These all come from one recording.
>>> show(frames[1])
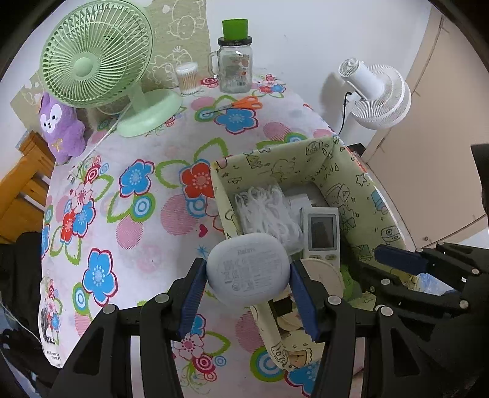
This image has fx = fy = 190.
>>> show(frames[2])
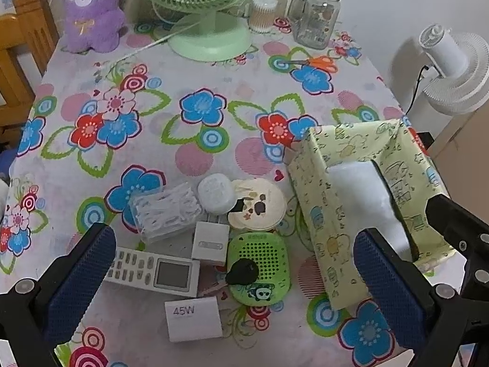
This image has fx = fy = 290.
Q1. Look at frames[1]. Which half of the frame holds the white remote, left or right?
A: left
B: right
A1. B

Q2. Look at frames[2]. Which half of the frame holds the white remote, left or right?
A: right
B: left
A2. B

